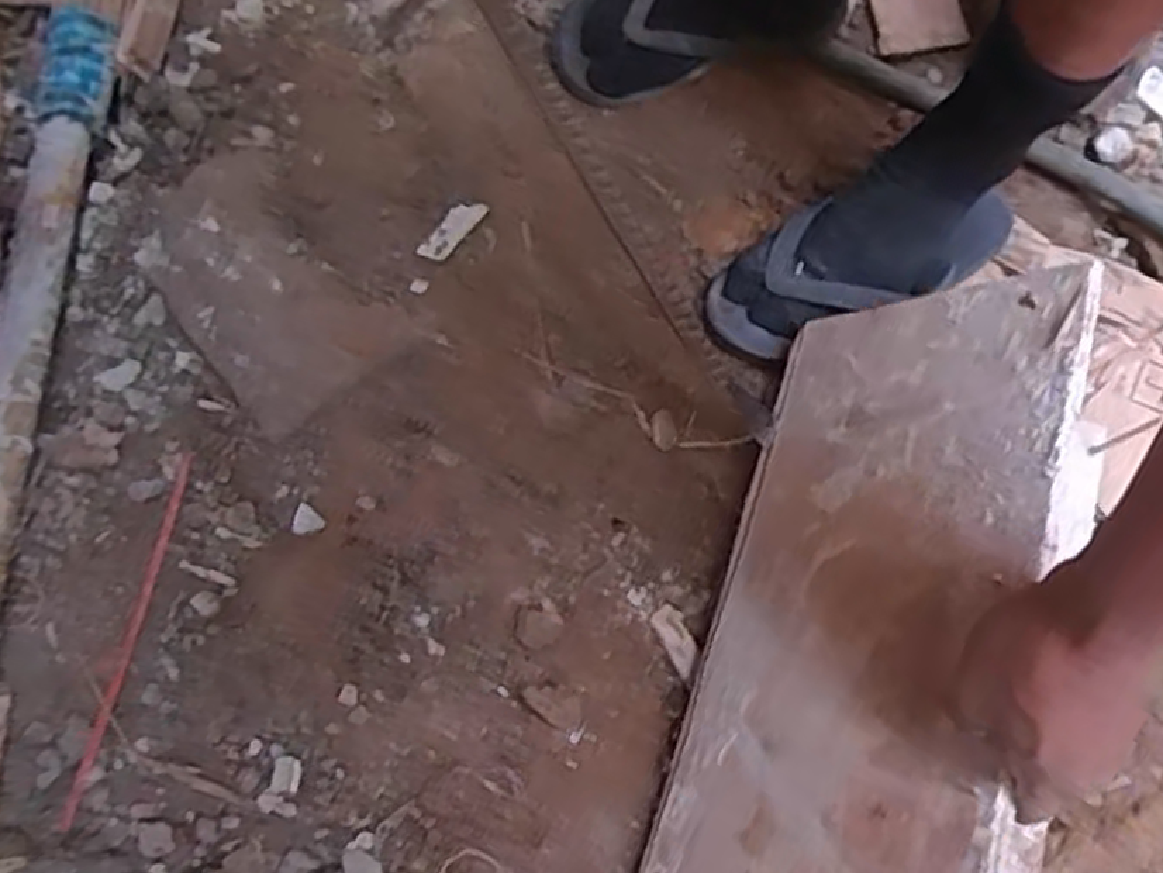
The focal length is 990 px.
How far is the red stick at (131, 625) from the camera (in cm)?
63.1
